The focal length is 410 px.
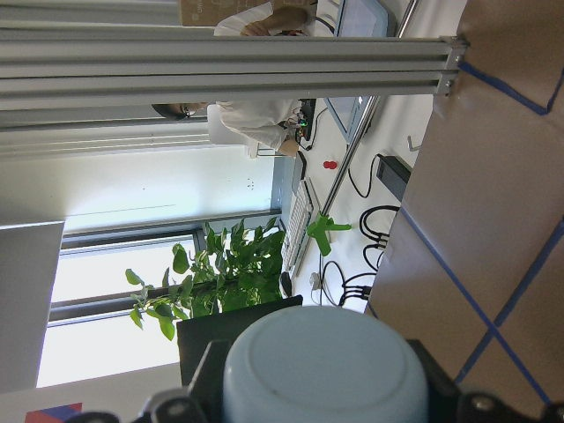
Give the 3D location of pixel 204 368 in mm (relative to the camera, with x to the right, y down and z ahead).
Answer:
(-25, 50, 131)

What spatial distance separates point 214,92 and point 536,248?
37.9cm

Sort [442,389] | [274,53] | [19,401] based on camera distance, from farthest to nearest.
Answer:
[19,401] → [274,53] → [442,389]

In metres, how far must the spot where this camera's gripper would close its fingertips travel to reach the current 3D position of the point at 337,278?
1.012

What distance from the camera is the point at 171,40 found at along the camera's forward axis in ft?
1.317

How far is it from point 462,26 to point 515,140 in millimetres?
158

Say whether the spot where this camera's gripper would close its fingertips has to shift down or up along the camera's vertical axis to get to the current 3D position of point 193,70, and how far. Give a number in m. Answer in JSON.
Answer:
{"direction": "up", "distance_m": 0.201}

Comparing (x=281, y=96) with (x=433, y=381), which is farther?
(x=281, y=96)

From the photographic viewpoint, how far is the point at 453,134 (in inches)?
21.10

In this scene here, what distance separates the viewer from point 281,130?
1.667 m

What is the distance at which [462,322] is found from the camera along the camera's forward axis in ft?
1.836

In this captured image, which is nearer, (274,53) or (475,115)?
(274,53)

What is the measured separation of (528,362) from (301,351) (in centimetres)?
45.1

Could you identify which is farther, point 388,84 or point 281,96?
point 388,84

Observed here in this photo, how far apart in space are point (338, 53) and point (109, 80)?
0.787ft

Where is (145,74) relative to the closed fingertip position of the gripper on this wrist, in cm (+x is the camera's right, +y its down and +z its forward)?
(-14.8, -19.4, 24.6)

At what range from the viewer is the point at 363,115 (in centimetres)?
78.7

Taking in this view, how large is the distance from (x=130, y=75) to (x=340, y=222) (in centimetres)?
78.1

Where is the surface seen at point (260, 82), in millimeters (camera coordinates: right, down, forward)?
(-25, -139, 442)

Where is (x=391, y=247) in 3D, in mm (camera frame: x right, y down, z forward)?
(188, 62, 715)

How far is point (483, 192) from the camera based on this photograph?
49.7cm

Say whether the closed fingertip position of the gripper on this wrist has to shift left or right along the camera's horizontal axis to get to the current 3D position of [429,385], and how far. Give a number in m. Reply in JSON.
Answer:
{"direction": "right", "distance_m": 0.031}

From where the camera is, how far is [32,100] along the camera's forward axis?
0.391 m

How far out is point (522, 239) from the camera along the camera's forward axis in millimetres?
450

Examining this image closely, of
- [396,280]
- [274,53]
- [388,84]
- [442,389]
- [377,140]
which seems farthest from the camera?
[377,140]

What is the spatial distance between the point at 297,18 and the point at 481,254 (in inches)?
46.71

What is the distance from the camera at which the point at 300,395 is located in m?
0.104
